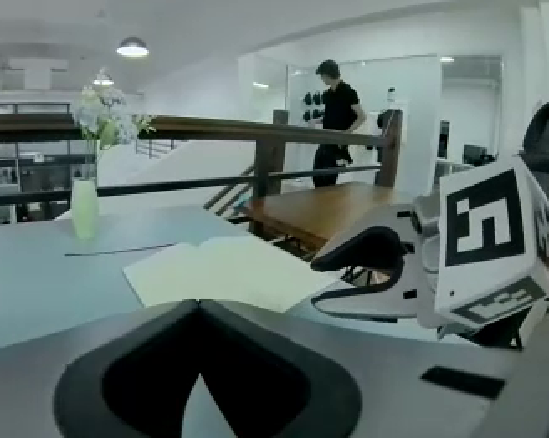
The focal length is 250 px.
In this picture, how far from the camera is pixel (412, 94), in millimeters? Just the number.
3315
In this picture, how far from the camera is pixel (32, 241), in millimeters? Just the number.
347
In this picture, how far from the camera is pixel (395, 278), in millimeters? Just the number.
213
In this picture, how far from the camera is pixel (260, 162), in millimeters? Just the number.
1061
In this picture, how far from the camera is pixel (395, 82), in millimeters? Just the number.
3411
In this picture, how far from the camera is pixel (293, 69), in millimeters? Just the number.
4309
